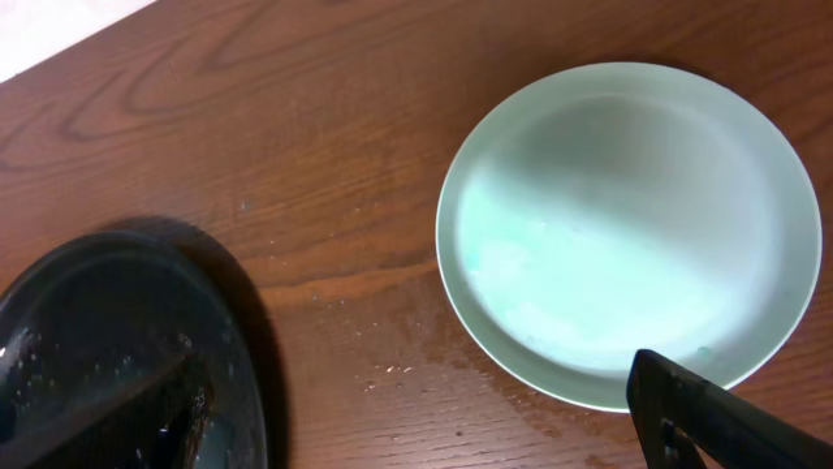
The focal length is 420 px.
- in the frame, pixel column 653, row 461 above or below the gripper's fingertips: below
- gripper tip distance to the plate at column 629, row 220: 0.20 metres
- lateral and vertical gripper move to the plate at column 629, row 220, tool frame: right: 0.12 metres, then down: 0.02 metres
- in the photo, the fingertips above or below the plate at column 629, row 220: below
